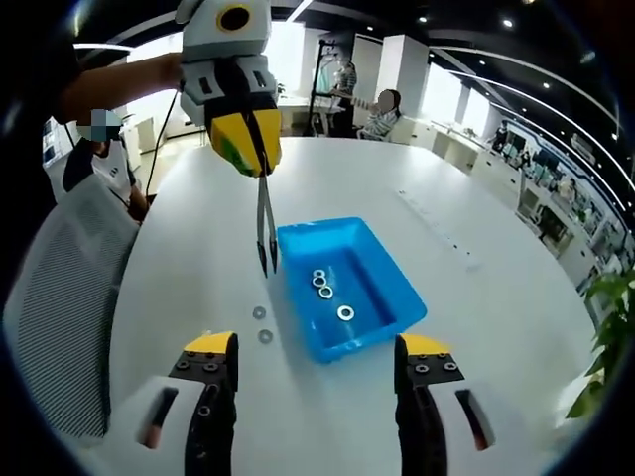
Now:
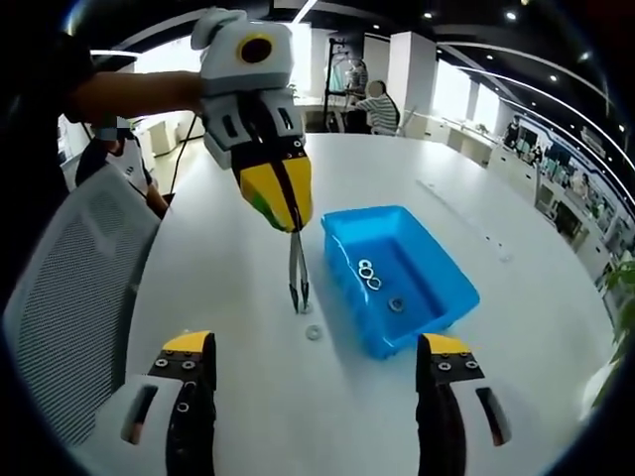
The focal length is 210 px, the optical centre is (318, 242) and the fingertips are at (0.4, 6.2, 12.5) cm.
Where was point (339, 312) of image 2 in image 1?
[291, 319]
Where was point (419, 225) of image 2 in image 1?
[373, 237]
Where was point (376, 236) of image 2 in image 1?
[332, 247]
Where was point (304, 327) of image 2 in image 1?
[257, 331]
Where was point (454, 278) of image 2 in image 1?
[403, 289]
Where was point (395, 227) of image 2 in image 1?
[352, 238]
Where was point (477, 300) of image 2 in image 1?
[424, 312]
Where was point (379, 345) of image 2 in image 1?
[324, 352]
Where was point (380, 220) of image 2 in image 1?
[337, 232]
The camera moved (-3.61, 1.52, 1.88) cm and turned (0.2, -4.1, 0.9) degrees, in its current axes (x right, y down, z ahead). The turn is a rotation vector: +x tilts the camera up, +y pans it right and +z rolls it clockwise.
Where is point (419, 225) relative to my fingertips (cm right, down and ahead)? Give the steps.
Same point in image 1: (373, 237)
Lens distortion: too large to triangulate
Estimated depth ≈ 24.3 cm
Right of the camera ≈ 12.6 cm
Down from the camera ≈ -2.1 cm
Offset = (right, down, depth) - fingertips = (12.6, -2.1, 24.3) - (0.4, 6.2, 12.5) = (12.2, -8.3, 11.8) cm
Between the fingers? no
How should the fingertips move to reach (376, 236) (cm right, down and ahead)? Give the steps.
Same point in image 1: (332, 247)
Lens distortion: small
Corrected for the turn = (332, 247) rotated by (-0.2, 4.1, -0.9) degrees = (347, 247)
Shift in x = 347 - 376 = -29 px
Pixels from centre = 347 - 318 = 29 px
Depth = (focal length × move right - pixels from centre × move ahead) / shift = (210 × (-3.61) - 29 × 1.88) / (-29) = (-758.1 - 54.52) / (-29) = -812.62 / (-29) = 28.0 cm
Right of the camera ≈ 7.9 cm
Down from the camera ≈ -0.8 cm
Offset = (right, down, depth) - fingertips = (7.9, -0.8, 28.0) - (0.4, 6.2, 12.5) = (7.5, -7.0, 15.5) cm
Between the fingers? no
